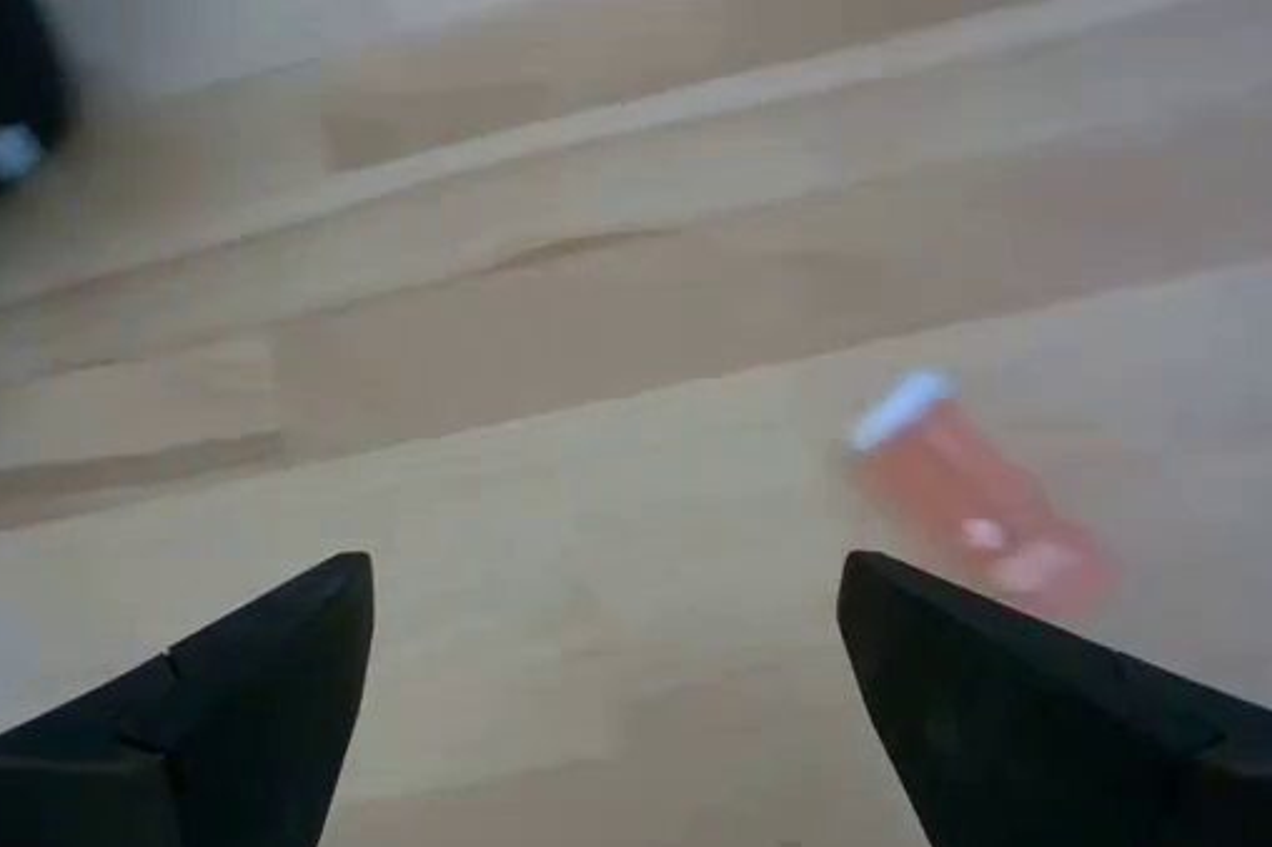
A grasp on the orange bottle requires a jaw opening of about 0.03 m.
The span of the orange bottle along its longest direction is 0.07 m.
The orange bottle lies at roughly 0.21 m from the camera.
